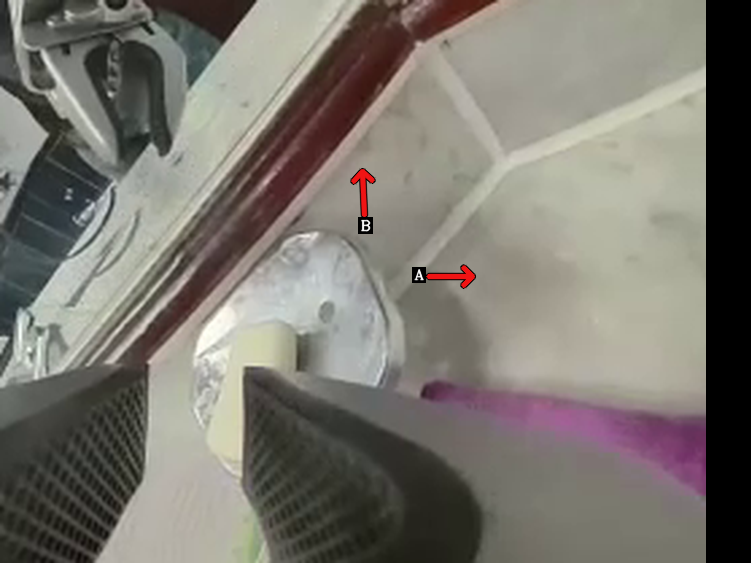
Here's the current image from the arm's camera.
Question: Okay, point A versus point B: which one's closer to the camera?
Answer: Point B

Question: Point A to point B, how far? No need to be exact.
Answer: 88 millimetres

